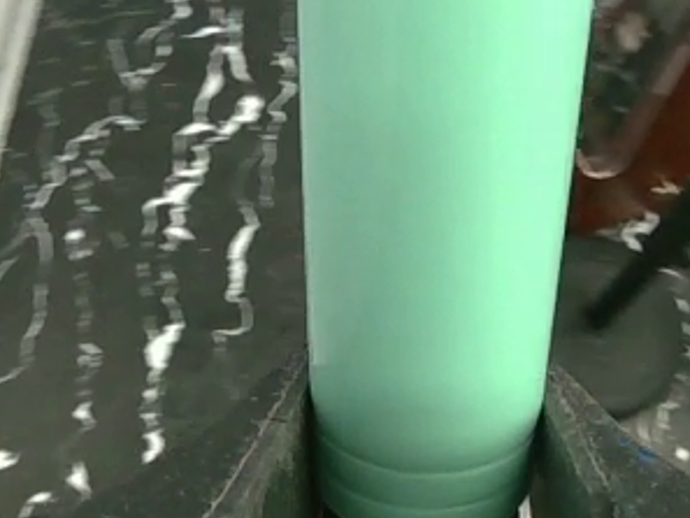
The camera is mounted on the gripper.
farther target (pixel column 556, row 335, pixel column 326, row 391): Pixel column 556, row 335.
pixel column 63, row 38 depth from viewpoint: 59.5 centimeters.
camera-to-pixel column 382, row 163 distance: 10.3 centimeters.
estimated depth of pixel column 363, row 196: 10.6 centimeters.
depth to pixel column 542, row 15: 9.7 centimeters.
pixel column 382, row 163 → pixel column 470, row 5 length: 2.0 centimeters.
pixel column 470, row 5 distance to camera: 9.4 centimeters.
